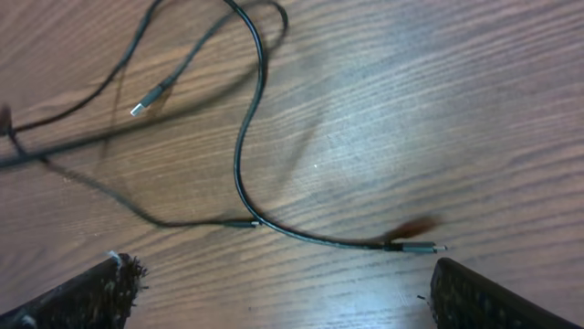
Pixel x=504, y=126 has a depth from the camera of 21 cm.
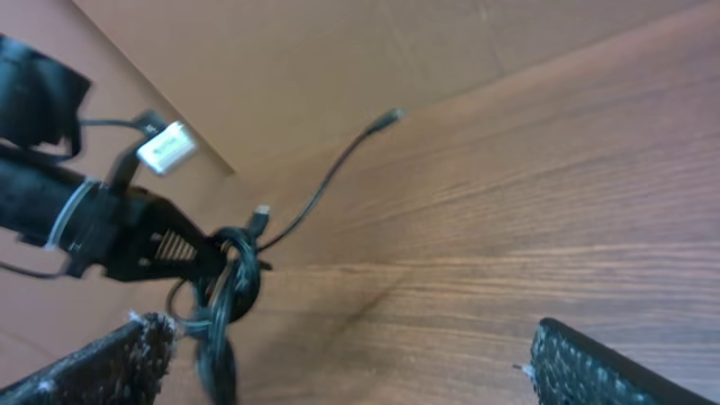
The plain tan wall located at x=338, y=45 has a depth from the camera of 69 cm.
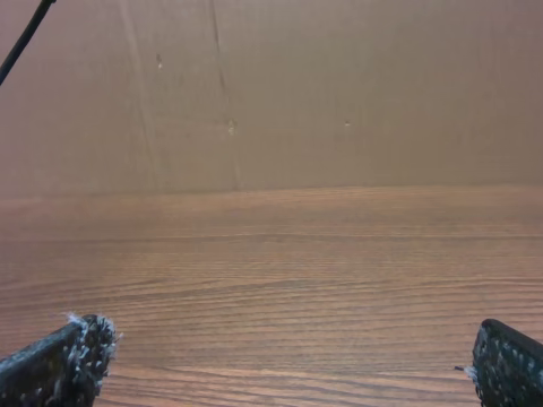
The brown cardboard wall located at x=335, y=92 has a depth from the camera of 56 cm.
